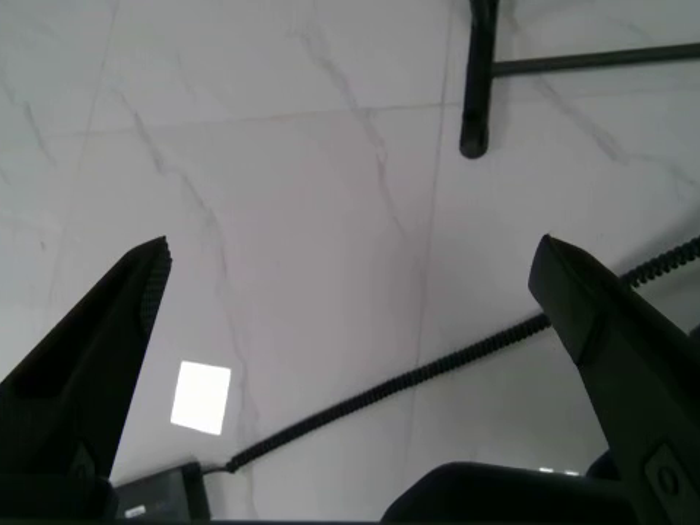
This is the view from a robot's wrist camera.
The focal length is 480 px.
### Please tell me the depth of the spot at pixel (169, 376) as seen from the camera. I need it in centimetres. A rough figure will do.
81 centimetres.

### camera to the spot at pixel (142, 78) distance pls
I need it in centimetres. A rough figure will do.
It's roughly 98 centimetres from the lens.

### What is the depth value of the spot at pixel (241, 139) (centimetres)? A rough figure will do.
The depth is 87 centimetres.

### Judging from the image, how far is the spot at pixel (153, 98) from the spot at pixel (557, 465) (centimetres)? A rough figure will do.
Best guess: 96 centimetres.

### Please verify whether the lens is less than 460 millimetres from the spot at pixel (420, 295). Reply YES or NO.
NO.

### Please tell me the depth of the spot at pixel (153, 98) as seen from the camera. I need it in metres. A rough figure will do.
0.96 metres, roughly.

